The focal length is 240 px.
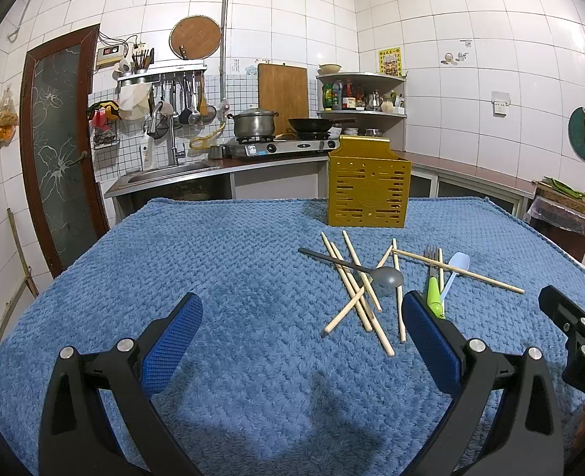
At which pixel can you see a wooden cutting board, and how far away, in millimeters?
(283,92), 1619 millimeters

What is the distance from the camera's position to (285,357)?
7.80 inches

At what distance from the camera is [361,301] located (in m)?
0.255

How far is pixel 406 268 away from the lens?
0.314 m

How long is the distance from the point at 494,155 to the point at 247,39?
194.9 centimetres

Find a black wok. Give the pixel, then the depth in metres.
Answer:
(312,125), 1.456 metres

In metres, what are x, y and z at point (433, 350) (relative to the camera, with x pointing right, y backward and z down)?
(0.051, -0.072, 0.042)

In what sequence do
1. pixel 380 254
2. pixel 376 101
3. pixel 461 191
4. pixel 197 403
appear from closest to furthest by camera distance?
pixel 197 403
pixel 380 254
pixel 461 191
pixel 376 101

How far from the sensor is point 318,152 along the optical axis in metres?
1.397

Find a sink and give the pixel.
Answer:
(163, 173)

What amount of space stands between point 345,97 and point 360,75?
0.229m

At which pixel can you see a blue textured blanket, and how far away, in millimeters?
(230, 259), 350 millimeters

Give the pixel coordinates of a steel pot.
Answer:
(255,121)

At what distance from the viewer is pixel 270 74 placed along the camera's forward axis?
1.513 m

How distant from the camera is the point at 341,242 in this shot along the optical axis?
389 mm

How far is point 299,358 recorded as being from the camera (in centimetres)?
19.7

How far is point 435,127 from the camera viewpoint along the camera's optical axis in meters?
1.504

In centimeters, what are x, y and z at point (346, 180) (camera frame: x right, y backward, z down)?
(9.5, -41.4, -10.2)

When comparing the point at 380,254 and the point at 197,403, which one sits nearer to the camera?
the point at 197,403

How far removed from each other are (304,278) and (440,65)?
1.979 m

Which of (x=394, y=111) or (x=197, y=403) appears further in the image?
(x=394, y=111)

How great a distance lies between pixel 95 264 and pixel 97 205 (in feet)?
4.413
